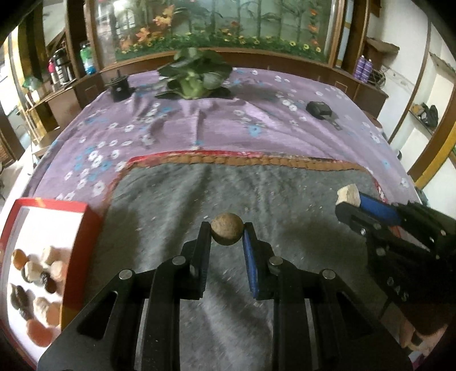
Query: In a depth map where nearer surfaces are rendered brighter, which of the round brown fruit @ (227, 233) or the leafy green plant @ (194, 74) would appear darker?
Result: The leafy green plant
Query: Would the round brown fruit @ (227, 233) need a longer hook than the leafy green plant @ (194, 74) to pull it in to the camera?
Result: No
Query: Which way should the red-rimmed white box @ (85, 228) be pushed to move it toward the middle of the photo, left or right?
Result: Right
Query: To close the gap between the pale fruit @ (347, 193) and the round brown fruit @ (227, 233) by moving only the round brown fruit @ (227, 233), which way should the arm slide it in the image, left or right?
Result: Right
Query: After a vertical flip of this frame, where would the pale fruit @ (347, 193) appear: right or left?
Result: Right
